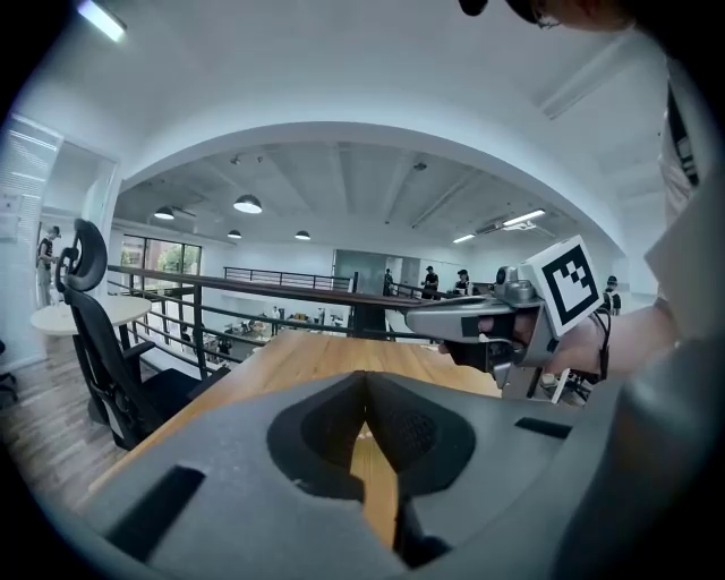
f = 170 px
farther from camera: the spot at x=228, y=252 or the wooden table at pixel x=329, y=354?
spot at x=228, y=252
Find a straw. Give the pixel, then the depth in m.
Not in frame
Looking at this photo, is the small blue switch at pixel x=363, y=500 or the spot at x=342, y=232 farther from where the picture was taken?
Not found
